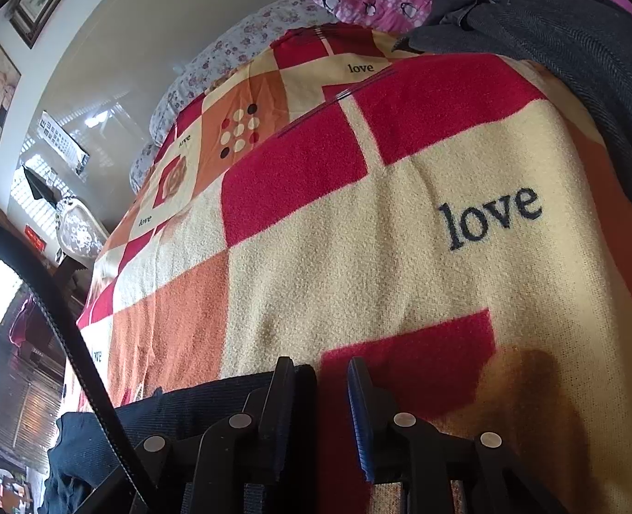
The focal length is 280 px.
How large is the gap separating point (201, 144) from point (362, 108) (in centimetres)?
61.7

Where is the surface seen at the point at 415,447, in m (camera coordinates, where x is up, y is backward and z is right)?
(-0.049, -0.059, 0.027)

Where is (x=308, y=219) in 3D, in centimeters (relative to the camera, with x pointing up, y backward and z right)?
(2.5, -18.5, -0.5)

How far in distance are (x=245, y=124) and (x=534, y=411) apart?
0.685 metres

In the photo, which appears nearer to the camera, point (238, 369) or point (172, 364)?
point (238, 369)

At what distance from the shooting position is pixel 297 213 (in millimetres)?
191

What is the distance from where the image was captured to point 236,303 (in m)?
0.197

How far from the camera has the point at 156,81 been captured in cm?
98.6

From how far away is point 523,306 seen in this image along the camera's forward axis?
0.089m

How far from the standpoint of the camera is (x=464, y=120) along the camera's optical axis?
0.462ft

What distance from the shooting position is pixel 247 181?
8.96 inches

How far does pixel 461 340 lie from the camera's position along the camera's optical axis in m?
0.102

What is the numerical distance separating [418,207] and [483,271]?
51 mm

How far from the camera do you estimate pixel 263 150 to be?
23.0 centimetres

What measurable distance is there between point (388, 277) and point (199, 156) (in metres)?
0.664

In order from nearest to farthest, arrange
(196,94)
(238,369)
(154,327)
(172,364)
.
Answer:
(238,369) → (172,364) → (154,327) → (196,94)

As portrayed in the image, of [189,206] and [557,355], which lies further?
[189,206]

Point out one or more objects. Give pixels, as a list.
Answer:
- dark grey garment (591, 58)
- black cable (60, 313)
